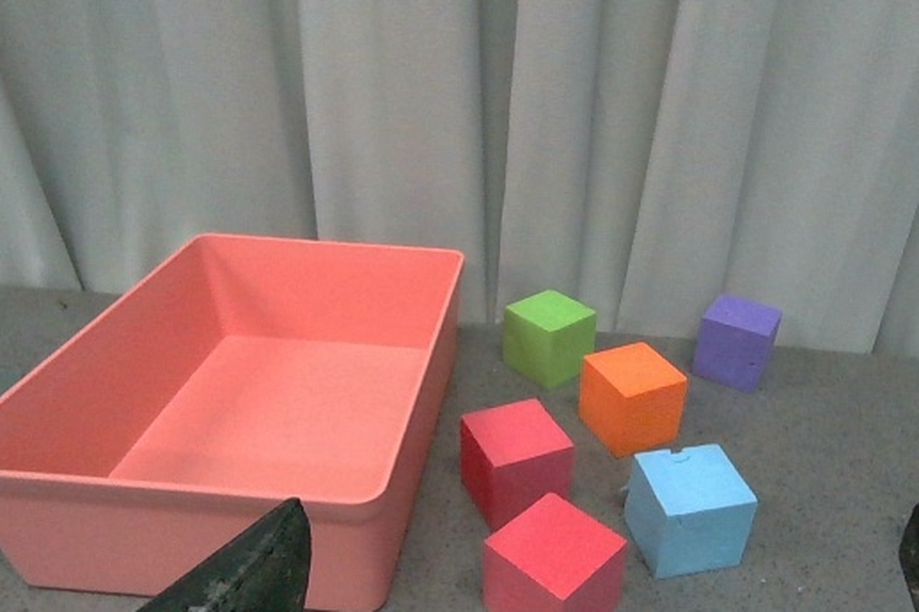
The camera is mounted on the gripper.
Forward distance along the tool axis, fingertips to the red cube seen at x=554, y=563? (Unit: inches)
8.4 in.

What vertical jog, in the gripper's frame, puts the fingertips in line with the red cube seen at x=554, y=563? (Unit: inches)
Down by 8.1 in.

